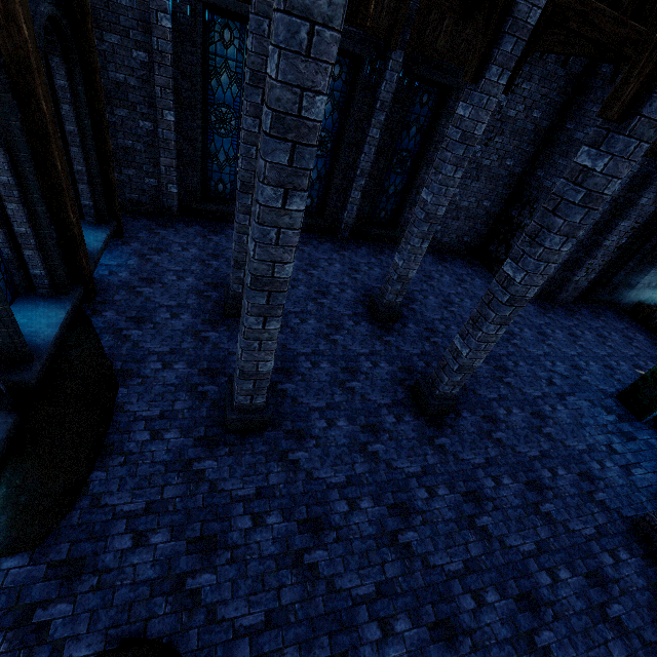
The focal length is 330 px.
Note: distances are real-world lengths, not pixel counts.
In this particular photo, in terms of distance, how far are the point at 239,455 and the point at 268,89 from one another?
4.96 meters

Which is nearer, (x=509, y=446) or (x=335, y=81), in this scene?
(x=509, y=446)

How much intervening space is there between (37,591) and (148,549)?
109 cm

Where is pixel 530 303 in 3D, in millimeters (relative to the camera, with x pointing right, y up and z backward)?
(7805, 973, -12711)

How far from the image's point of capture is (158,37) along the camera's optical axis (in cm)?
782

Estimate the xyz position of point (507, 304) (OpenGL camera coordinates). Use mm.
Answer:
(2865, 386, -5254)

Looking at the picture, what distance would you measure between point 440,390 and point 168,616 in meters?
5.42

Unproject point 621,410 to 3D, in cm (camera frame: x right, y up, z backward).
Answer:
(803, -224, -900)

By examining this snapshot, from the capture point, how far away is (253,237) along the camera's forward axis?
3527 millimetres

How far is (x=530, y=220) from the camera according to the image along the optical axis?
12367 millimetres

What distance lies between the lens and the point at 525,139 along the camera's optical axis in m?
11.7

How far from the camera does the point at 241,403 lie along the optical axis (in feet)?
17.4

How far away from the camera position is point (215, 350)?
6949 millimetres

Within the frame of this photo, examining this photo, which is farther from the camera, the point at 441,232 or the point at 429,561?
the point at 441,232

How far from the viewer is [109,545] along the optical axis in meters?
4.12

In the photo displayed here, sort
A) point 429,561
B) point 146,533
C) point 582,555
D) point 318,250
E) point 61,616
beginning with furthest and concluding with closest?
point 318,250 → point 582,555 → point 429,561 → point 146,533 → point 61,616

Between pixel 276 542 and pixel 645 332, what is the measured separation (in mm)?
16503

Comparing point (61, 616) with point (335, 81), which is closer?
point (61, 616)

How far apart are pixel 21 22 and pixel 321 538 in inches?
317

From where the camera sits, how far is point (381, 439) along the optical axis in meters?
6.31

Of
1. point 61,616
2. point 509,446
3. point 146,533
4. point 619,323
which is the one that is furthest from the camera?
point 619,323

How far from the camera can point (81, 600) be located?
12.2ft

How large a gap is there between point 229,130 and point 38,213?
6.39m
